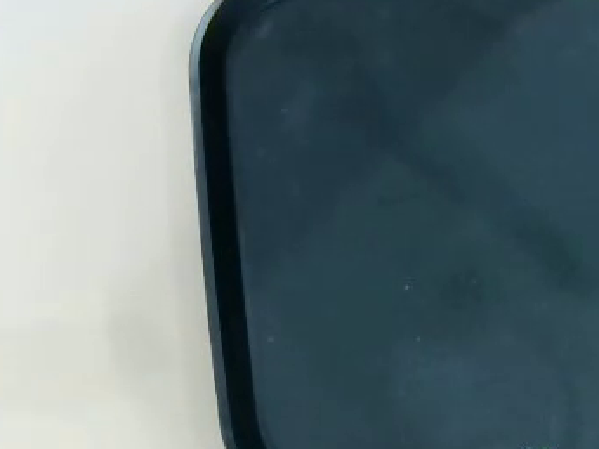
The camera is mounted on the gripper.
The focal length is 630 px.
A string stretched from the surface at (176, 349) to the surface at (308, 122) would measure 0.114 meters.
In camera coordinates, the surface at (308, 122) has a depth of 0.277 meters.
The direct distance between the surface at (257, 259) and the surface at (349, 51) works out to 0.105 meters.
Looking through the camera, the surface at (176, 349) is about 0.260 meters away.
